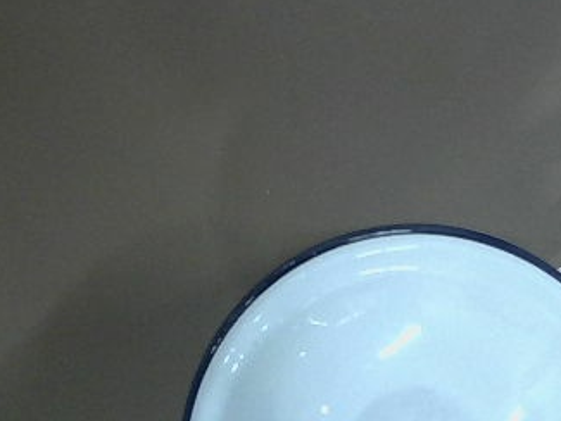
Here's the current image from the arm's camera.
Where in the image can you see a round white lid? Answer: (422,397)
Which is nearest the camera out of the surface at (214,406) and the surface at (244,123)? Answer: the surface at (214,406)
